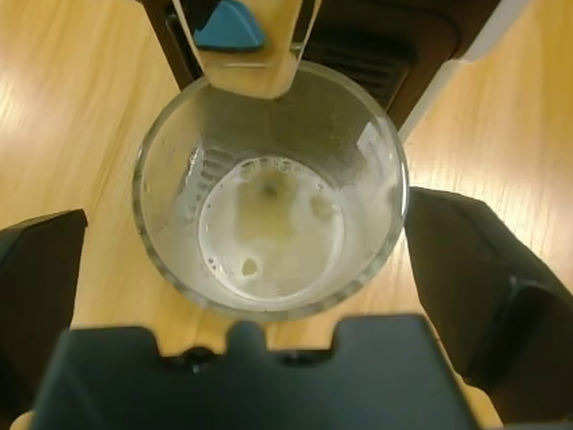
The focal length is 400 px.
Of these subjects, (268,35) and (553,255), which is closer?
(268,35)

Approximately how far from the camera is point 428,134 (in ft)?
0.753

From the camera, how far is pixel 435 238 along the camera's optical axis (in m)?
0.106

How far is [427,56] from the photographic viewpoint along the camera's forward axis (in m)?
0.110

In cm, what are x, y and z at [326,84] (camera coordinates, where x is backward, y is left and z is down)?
(-10.9, -1.0, -3.4)

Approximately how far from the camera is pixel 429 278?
107 millimetres

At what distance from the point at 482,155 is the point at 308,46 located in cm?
14.9

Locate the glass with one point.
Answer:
(270, 206)

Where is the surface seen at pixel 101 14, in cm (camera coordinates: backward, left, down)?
(-24.7, 11.5, -12.5)

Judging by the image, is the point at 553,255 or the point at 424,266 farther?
the point at 553,255

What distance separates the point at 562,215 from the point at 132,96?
0.787ft

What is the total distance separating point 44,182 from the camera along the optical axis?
0.218 meters

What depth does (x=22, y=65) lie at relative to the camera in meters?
0.237

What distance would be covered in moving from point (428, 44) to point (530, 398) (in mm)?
82

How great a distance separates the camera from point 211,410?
1.79 inches

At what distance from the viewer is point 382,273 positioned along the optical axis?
0.210m

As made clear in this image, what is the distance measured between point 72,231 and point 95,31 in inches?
7.47

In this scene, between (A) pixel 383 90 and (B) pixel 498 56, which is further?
(B) pixel 498 56
